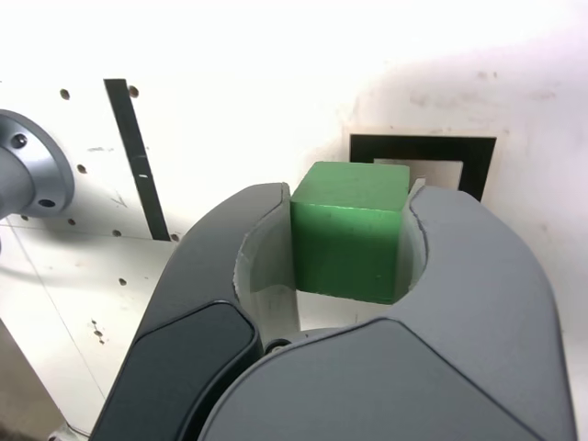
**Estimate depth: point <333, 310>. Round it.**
34 cm

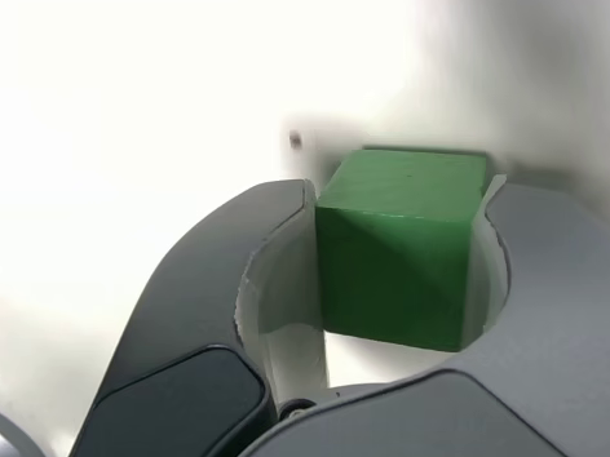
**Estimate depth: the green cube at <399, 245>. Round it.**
11 cm

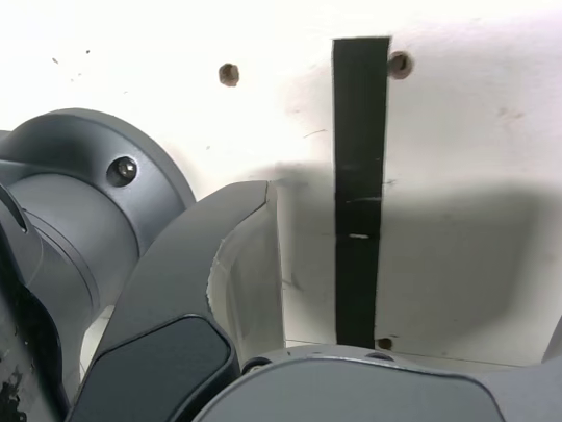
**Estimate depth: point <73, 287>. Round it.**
14 cm

